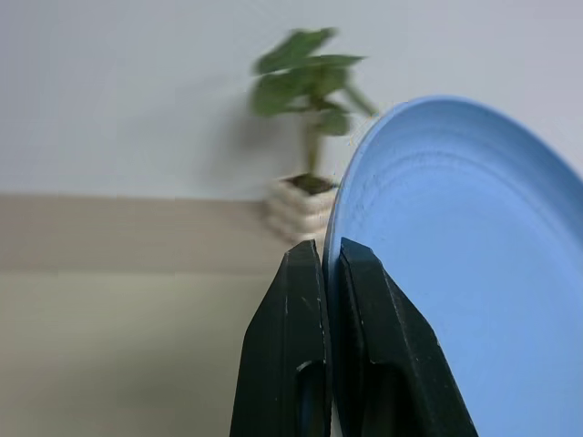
Locate a potted plant and estimate the distance from the camera (inches). column 310, row 82, 17.5 in
